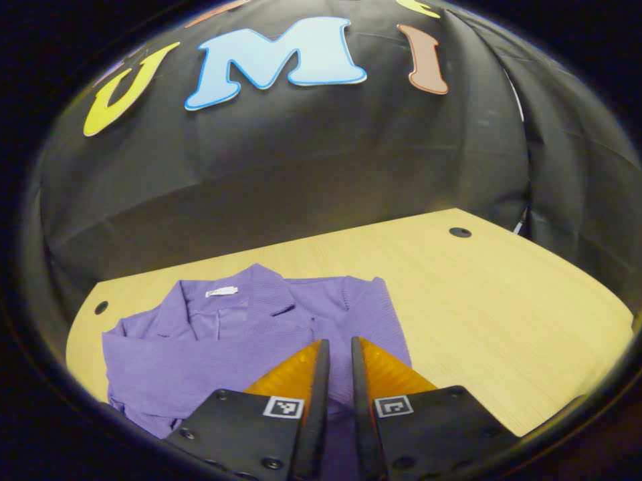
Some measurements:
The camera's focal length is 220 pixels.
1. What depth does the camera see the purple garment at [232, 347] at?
18.4 cm.
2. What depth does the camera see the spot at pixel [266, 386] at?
7.6 cm.
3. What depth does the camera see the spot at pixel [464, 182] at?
48.0 cm.
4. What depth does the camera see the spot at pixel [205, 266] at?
43.2 cm.
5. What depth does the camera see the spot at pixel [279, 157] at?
37.9 cm.
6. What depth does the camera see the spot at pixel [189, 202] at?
39.2 cm.
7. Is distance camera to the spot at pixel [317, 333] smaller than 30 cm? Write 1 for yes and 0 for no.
1
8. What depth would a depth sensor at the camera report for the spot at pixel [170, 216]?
39.3 cm.
